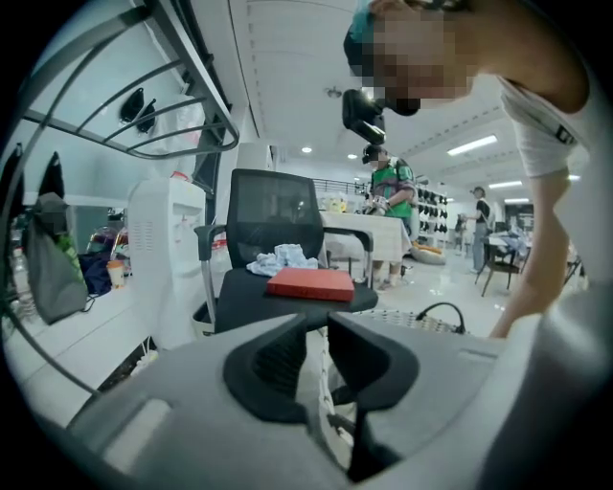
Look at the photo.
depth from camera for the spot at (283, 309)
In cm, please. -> 34.5 centimeters.
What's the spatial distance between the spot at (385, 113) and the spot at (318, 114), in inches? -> 50.5 inches.
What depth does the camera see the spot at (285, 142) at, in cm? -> 296.4 centimeters.
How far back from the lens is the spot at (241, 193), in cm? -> 64.9 centimeters.
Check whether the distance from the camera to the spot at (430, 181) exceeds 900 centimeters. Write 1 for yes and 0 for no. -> 0
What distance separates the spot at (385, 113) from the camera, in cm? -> 203.7 centimeters.
